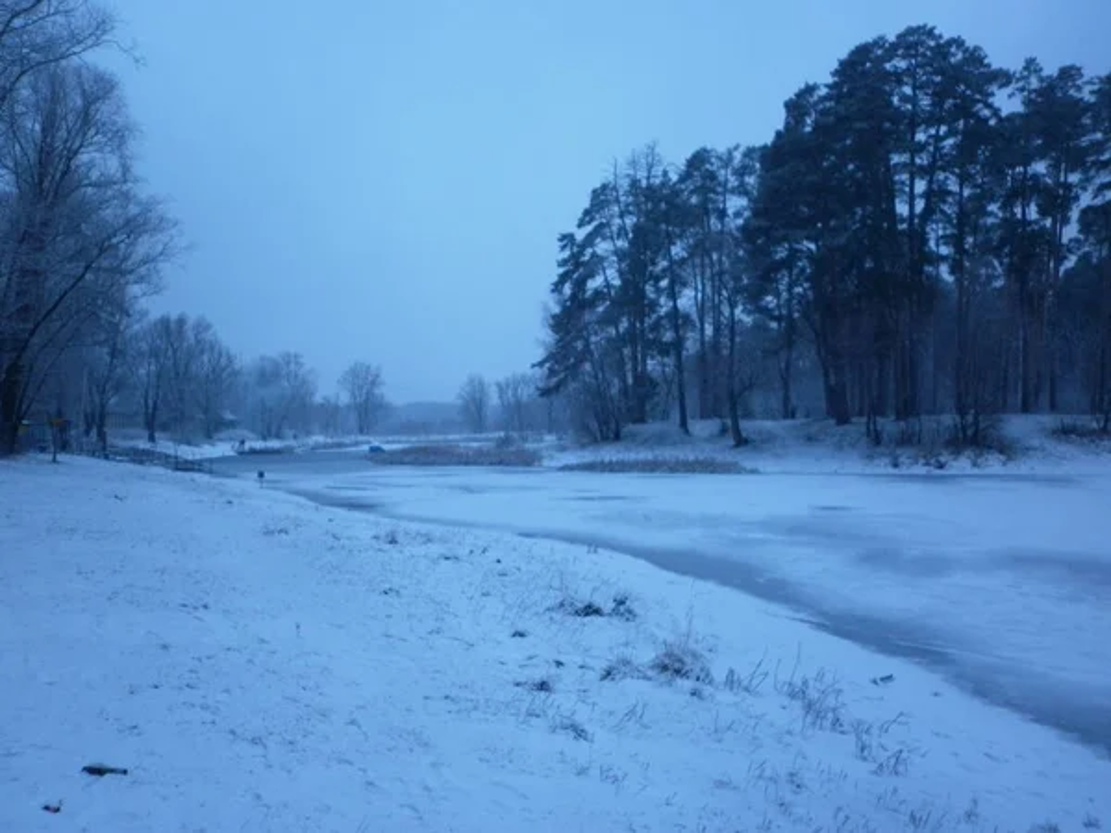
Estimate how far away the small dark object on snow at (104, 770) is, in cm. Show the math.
Edges: (81, 770), (128, 770)
Actual size ≈ 26.3 cm
Size in the image = 128 - 81 = 47 px
Focal length ≈ 820 px
Distance = focal length × actual size / size in the image = 820 × 26.3 / 47 = 458.9 cm
